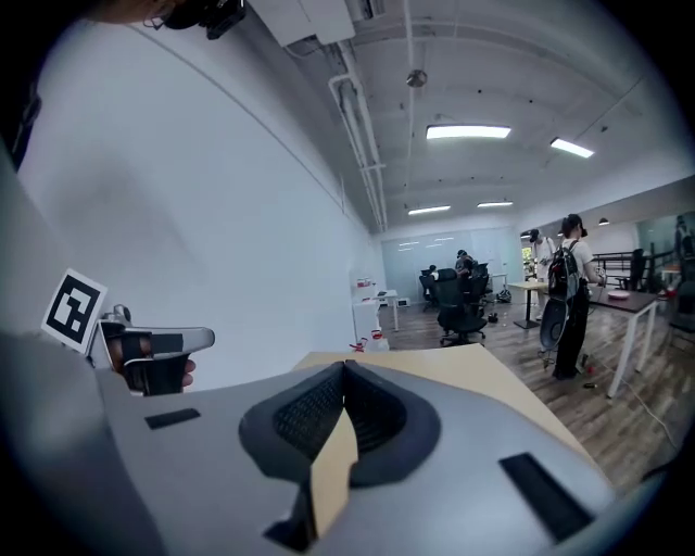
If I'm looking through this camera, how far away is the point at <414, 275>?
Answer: I'd say 422.0 cm.
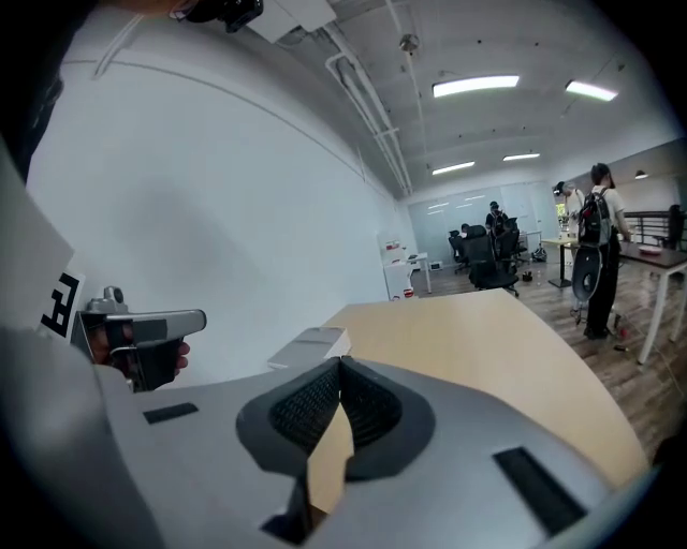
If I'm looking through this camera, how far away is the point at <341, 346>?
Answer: I'd say 53.4 cm.
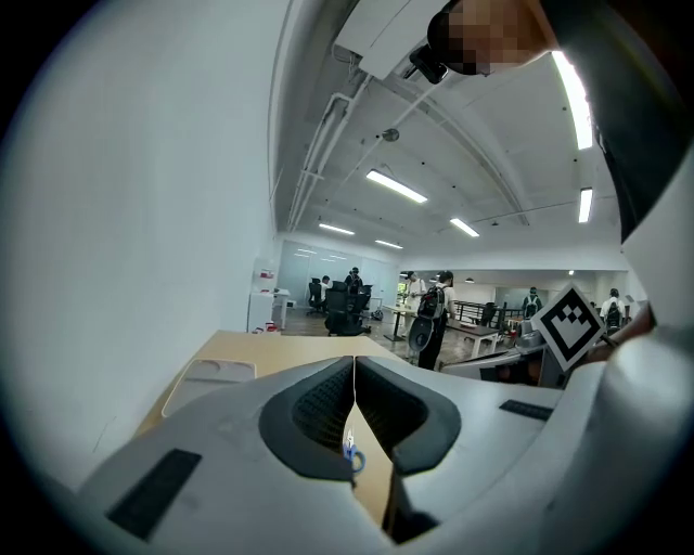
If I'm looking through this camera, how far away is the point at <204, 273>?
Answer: I'd say 56.4 cm.
